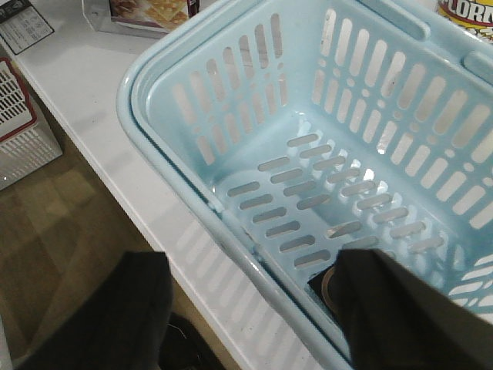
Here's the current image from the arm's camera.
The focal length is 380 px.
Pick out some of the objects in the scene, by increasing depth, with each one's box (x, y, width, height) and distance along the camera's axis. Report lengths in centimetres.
1. light blue plastic basket: [118, 0, 375, 368]; 46.0 cm
2. black and white label card: [0, 0, 54, 55]; 60.7 cm
3. white plastic basket: [0, 59, 62, 131]; 133.6 cm

